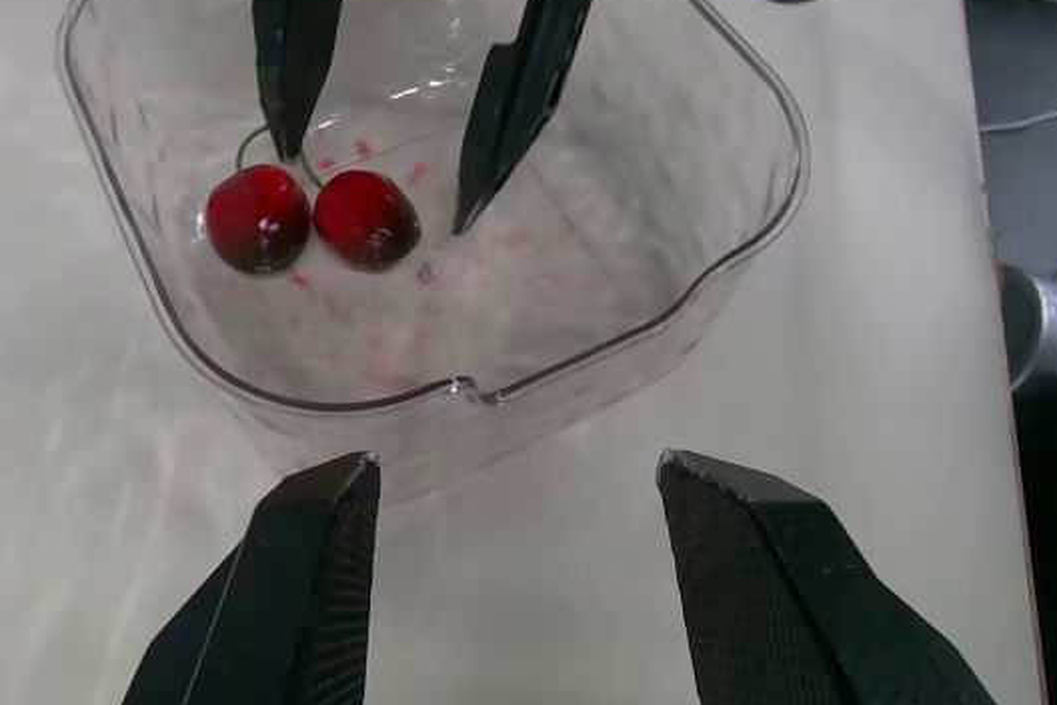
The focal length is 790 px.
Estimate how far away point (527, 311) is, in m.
0.251
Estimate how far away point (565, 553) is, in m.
0.216
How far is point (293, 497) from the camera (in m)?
0.078
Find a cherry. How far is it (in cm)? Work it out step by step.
Position in the image: (257, 209)
Opposite edges: (258, 165), (258, 273)
Span in pixels = 273 - 165 = 108 px
Actual span: about 3.3 cm
Depth = focal length * actual span / span in pixels = 790 * 3.3 / 108 = 24.1 cm
